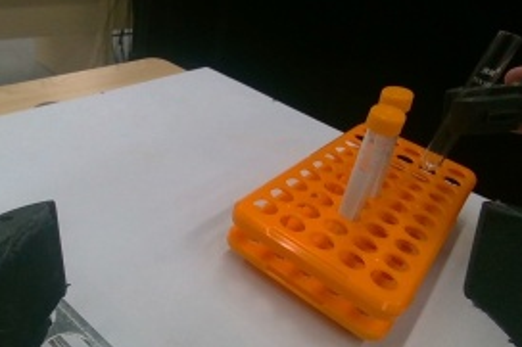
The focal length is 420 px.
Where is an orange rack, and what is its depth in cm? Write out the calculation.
Pixel: (352, 263)
Edge pixels: (276, 177), (431, 263)
Size in pixels = sqrt((431 - 276)^2 + (263 - 177)^2) = 177 px
Real size ≈ 12.3 cm
Distance = focal length * real size / size in pixels = 420 * 12.3 / 177 = 29.2 cm
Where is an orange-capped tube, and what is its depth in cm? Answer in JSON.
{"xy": [386, 119], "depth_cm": 24.3}
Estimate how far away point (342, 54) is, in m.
1.112
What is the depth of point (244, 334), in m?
0.262
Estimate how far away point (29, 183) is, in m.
0.336
